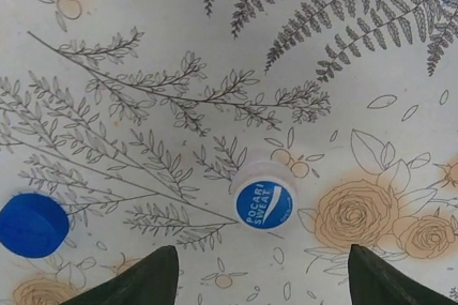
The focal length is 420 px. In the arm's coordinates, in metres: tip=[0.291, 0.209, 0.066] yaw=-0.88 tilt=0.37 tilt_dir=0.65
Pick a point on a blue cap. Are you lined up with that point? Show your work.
Blue cap: at (32, 225)
Going straight down, the gripper lands at: (262, 203)
Gap right in the image ~ -0.105 m
Gap up in the image ~ -0.012 m
Image right, in the arm's axes = (cos(yaw), sin(yaw)) = (cos(-0.88), sin(-0.88)) = (0.637, -0.771)
Image up, in the arm's axes = (-sin(yaw), cos(yaw)) = (0.771, 0.637)
Move = gap right * image right + gap up * image up = -0.105 * (0.637, -0.771) + (-0.012) * (0.771, 0.637) = (-0.076, 0.073) m
Target = tip + move = (0.291, 0.209) + (-0.076, 0.073) = (0.215, 0.282) m
Distance to move = sqrt((-0.076)**2 + 0.073**2) = 0.105 m
Lined up (within 0.02 m)? 0.105 >= 0.02, so no
